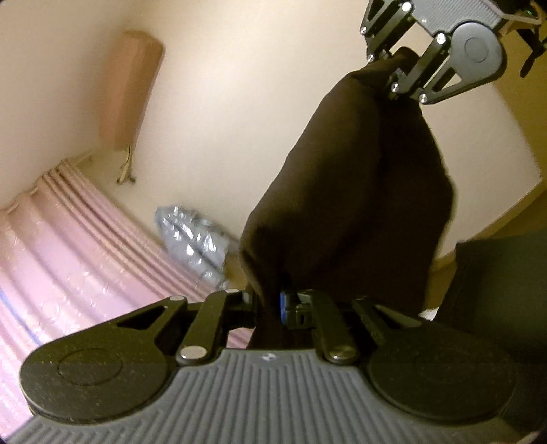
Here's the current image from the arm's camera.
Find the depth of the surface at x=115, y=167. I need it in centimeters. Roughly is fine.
192 cm
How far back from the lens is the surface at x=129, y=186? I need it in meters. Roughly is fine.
1.96 m
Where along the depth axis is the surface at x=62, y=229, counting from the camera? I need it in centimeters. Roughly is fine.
135 cm
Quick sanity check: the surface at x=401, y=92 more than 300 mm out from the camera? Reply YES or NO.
NO
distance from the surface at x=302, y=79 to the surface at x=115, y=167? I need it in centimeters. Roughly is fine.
175 cm
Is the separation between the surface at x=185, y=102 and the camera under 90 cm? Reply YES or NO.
NO
